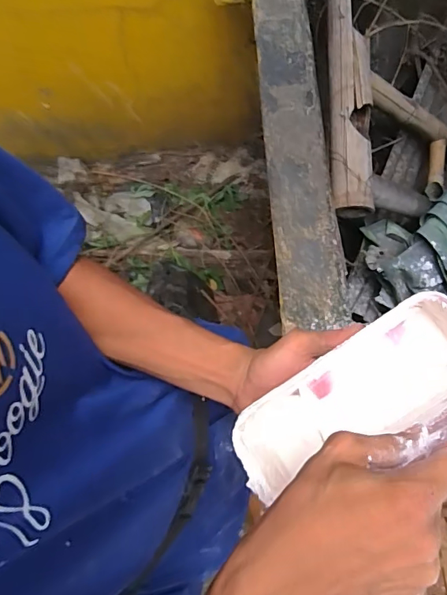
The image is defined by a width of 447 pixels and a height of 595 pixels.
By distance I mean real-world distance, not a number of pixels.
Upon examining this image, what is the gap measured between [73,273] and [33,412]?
0.137m

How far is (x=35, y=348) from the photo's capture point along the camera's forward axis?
0.333m

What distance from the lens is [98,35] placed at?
114.4 cm

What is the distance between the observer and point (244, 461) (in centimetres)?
32.7

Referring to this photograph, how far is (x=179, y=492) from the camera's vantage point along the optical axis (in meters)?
0.463

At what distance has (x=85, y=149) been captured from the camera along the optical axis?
5.095 ft

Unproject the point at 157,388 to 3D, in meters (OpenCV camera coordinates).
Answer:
(-0.050, 0.084, 0.463)

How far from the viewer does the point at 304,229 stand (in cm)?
63.9

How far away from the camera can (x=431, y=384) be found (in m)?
0.347

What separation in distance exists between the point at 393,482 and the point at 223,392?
218 millimetres

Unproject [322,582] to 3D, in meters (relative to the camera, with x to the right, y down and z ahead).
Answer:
(0.052, 0.138, 0.220)

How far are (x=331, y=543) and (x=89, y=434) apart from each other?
22.0 centimetres

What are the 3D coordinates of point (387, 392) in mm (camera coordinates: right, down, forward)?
(143, 79, 363)

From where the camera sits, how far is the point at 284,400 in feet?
1.268

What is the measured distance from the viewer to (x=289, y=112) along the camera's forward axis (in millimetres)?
679
